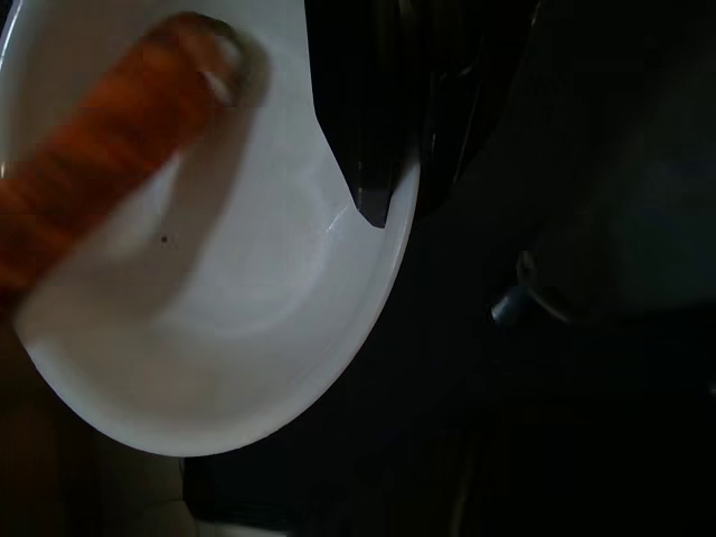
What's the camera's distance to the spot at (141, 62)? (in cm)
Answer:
13.1 centimeters
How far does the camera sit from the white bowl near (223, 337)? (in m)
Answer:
0.139 meters
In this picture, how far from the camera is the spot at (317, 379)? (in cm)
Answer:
9.1 centimeters
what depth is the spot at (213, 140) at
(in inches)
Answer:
5.7 inches
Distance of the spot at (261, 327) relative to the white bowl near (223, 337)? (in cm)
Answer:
1.4 centimeters
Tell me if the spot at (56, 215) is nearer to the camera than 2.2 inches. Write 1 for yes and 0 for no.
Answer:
0
